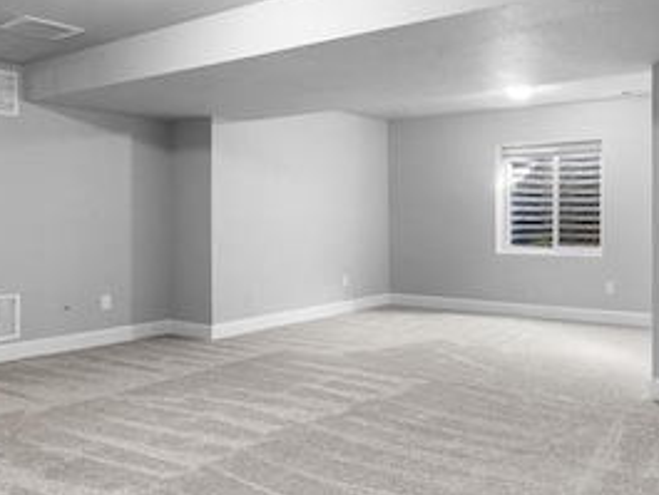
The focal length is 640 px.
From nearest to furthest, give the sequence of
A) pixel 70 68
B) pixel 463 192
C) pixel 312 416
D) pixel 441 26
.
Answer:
pixel 441 26, pixel 312 416, pixel 70 68, pixel 463 192

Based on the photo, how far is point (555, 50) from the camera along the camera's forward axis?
3490 millimetres

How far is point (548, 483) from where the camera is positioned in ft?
8.88

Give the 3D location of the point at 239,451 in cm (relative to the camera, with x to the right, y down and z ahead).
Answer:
(-39, 99, 333)

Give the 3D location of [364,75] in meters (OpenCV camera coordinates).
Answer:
(0.27, -1.16, 4.31)

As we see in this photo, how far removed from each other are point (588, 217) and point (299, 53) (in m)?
4.48

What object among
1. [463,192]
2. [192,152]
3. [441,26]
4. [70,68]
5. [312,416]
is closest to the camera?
[441,26]

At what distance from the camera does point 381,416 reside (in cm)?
376

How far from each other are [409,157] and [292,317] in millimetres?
2604

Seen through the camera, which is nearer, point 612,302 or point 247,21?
point 247,21

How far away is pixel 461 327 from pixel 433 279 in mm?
1501

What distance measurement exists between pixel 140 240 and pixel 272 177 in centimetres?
142

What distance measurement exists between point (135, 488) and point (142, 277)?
3.91m

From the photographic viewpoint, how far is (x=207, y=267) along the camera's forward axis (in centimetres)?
649

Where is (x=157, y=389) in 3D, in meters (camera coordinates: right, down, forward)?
(-1.08, 0.93, 4.63)

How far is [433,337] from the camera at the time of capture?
20.2ft

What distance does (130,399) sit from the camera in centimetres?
442

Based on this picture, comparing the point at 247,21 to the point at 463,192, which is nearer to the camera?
the point at 247,21

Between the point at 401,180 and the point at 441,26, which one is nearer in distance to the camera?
the point at 441,26

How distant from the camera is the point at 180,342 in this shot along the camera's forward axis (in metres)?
6.38

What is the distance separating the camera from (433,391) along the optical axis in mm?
4234

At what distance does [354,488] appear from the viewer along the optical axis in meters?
2.80

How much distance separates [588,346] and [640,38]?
314cm
